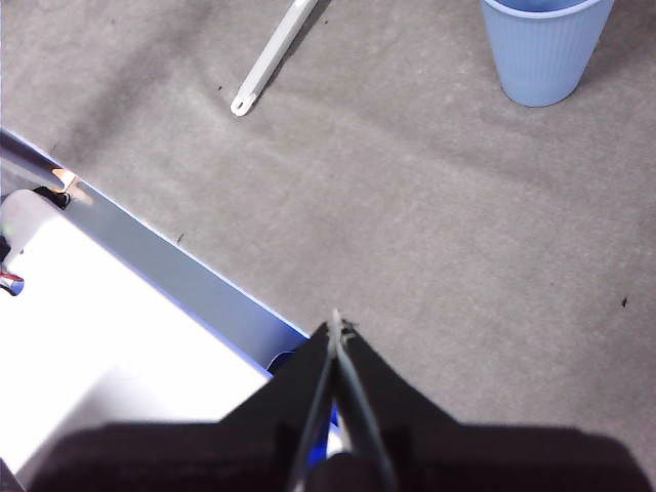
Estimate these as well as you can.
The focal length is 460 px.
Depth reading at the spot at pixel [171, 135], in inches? 18.1 inches
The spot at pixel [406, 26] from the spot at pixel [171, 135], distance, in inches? 9.7 inches
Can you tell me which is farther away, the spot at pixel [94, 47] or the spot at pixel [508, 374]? the spot at pixel [94, 47]
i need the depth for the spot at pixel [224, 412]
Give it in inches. 14.8 inches
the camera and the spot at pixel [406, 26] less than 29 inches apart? yep
